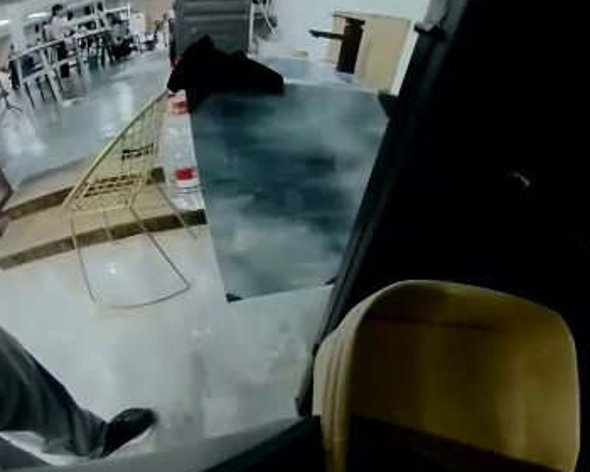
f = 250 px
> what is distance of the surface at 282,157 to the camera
roughly 69.5 cm
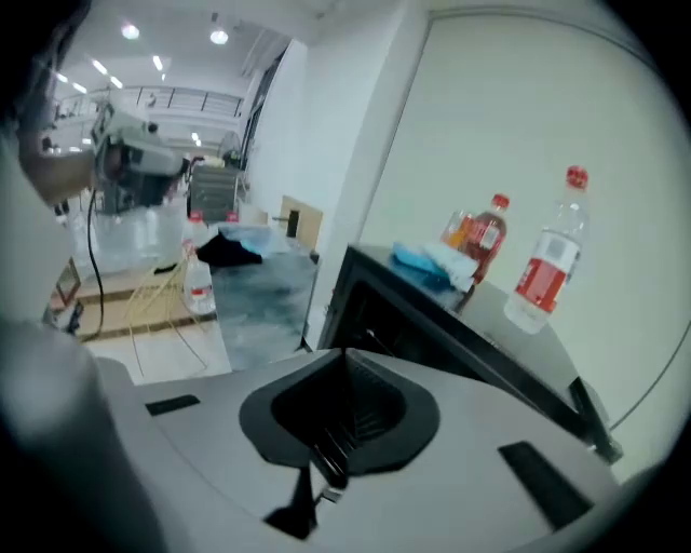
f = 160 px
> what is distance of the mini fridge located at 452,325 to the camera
roughly 13.7 cm
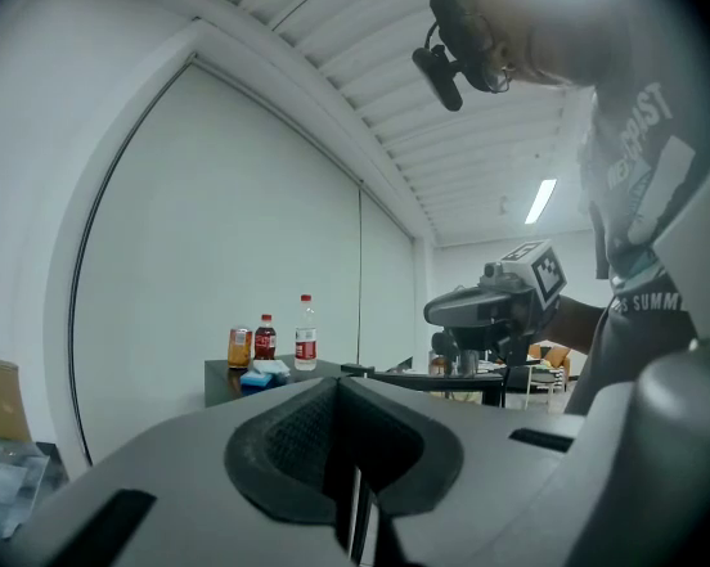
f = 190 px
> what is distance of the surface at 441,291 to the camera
roughly 380.5 cm
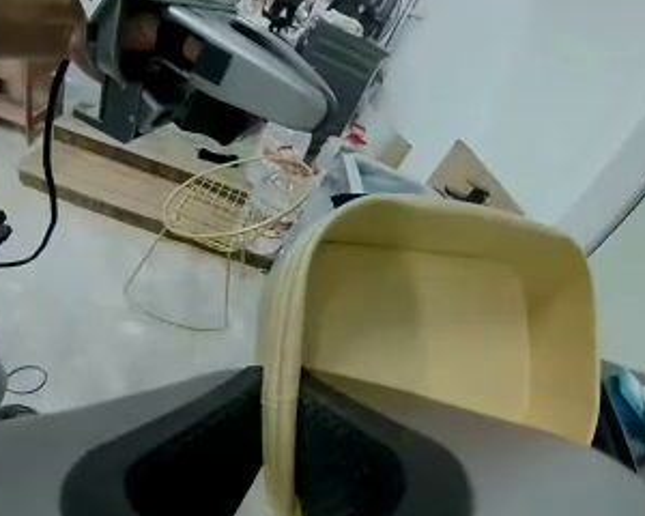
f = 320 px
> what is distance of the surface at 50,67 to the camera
roughly 121.8 cm
